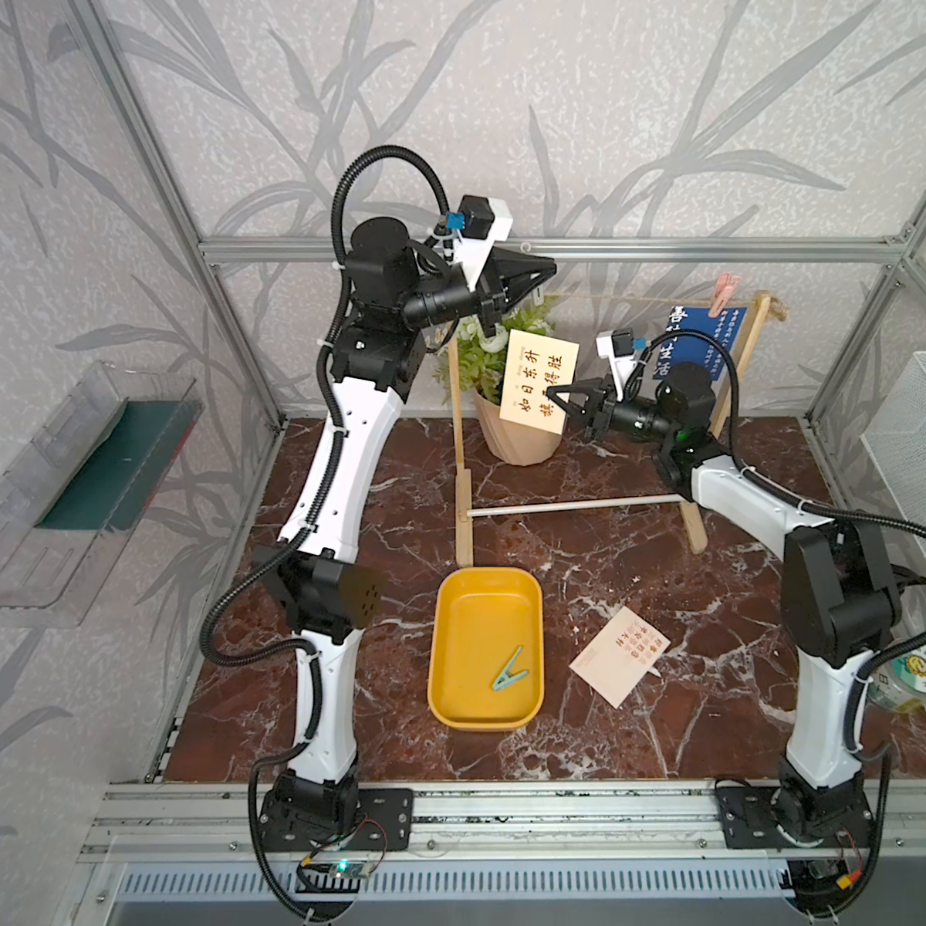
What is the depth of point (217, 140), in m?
0.84
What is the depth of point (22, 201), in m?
0.65
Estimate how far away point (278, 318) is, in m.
1.08
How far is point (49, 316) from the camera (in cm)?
68.5
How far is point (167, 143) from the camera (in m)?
0.84
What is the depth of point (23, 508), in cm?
64.7
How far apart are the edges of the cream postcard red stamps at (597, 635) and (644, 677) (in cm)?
9.3
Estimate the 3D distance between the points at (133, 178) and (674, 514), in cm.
102.3
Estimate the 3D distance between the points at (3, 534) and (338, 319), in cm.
43.9
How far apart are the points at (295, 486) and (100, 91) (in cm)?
65.7
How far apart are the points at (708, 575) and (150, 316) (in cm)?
99.8
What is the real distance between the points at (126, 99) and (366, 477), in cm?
66.2
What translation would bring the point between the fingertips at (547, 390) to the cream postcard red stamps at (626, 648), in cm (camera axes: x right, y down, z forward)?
12.9, 39.9, 7.7
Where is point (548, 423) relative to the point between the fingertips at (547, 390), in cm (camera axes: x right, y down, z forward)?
0.2, 4.7, 1.8
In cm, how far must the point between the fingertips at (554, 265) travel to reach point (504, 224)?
11.1
